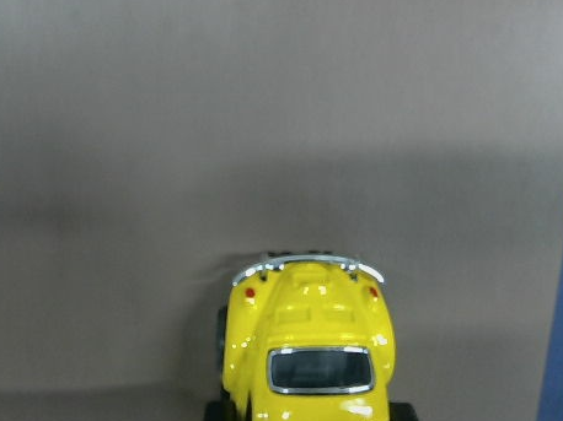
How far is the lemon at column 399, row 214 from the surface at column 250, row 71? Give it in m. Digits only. No lemon in this image.
What distance is the surface at column 536, row 243 from the camera at? Give it in m. Digits only. 0.177
Give a pixel on the car, and its distance along the optical axis in m. column 307, row 354, 0.143m
